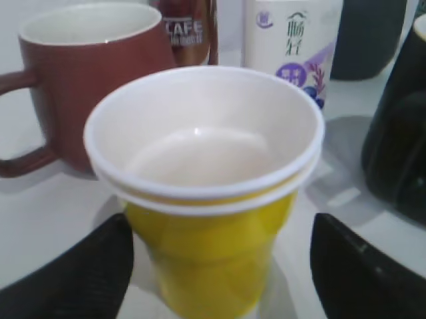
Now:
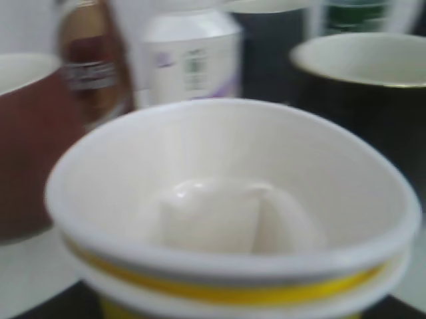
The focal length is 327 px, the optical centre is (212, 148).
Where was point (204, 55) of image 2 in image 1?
[304, 18]
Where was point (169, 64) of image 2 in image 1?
[268, 25]
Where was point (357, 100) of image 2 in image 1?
out of view
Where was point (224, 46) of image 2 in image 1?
[328, 11]
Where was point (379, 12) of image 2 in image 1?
out of view
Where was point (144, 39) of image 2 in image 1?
out of view
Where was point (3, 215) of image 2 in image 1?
hidden
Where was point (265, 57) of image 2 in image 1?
[359, 27]
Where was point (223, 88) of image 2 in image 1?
[318, 55]
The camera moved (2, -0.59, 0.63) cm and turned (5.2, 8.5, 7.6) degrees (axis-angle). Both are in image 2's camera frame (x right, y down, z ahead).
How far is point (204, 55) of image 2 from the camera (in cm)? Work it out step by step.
In image 1: (304, 18)
Lens distortion: small
Without the rotation = (304, 18) rotated by (-5.2, -8.5, -7.6) degrees = (237, 47)
Parallax in x = 237 - 204 = 33 px
Pixels from centre = 237 - 212 = 25 px
Depth = (focal length · move right - pixels from centre · move ahead) / parallax = (327 · 2 - 25 · 0.63) / 33 = (654 - 15.75) / 33 = 638.25 / 33 = 19.3 cm
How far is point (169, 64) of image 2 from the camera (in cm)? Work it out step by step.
In image 1: (268, 25)
Lens distortion: small
Without the rotation = (268, 25) rotated by (-5.2, -8.5, -7.6) degrees = (204, 56)
Parallax in x = 204 - 169 = 35 px
Pixels from centre = 204 - 212 = -8 px
Depth = (focal length · move right - pixels from centre · move ahead) / parallax = (327 · 2 - (-8) · 0.63) / 35 = (654 - (-5.04)) / 35 = 659.04 / 35 = 18.8 cm
